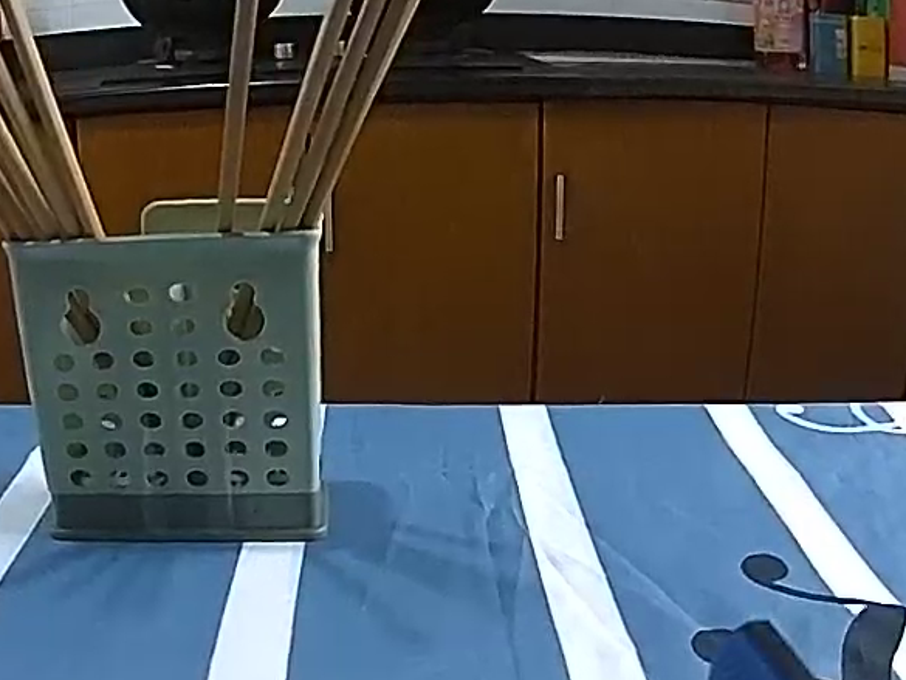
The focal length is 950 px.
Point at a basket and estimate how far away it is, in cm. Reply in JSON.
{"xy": [172, 353], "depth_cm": 39.2}
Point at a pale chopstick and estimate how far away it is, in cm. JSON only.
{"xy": [310, 103], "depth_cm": 33.3}
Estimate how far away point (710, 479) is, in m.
0.47
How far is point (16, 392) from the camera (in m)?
1.61
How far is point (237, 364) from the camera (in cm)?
39.4
